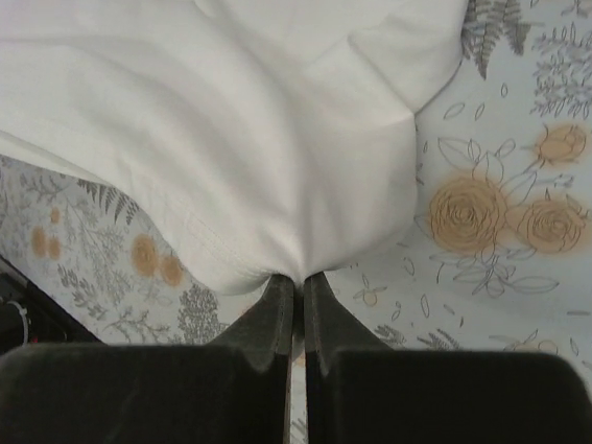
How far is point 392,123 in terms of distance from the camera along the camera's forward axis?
214mm

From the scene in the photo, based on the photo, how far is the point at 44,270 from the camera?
50.5 centimetres

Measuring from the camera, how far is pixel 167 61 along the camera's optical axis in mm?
215

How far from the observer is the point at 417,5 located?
0.213 m

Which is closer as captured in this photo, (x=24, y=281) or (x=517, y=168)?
(x=517, y=168)

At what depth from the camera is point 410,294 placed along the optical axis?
0.787ft

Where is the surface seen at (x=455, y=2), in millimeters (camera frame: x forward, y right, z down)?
(205, 82, -112)

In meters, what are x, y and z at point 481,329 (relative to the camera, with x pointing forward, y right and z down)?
(0.218, 0.100, 0.058)

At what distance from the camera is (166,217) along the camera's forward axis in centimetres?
16.2

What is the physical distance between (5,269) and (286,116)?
0.571 meters

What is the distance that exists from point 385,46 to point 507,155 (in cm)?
8.6

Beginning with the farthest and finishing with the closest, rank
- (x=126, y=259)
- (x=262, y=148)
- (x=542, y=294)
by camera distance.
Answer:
(x=126, y=259)
(x=542, y=294)
(x=262, y=148)

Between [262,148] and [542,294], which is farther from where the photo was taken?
[542,294]

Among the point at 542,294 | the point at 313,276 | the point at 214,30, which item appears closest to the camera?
the point at 313,276

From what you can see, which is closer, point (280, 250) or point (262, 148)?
point (280, 250)

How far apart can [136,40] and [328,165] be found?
13.7 centimetres

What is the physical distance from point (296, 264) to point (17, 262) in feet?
1.842

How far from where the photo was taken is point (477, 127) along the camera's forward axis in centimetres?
21.5

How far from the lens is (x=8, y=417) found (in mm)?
31

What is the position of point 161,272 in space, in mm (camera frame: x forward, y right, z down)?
(373, -121, 45)

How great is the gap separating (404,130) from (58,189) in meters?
0.421

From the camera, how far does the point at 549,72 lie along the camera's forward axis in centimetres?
19.5

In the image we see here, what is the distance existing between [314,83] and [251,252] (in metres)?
0.121
